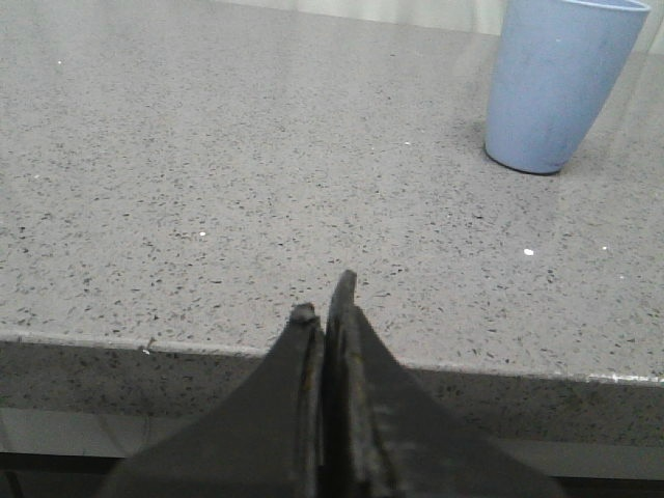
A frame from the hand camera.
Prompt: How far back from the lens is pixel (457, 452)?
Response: About 6.5 centimeters.

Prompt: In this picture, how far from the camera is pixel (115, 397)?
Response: Approximately 19.1 centimeters.

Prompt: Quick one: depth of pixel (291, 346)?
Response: Close to 9.9 centimeters.

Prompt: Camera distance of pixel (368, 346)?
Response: Its depth is about 9.8 centimeters.

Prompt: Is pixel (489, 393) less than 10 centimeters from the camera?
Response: No

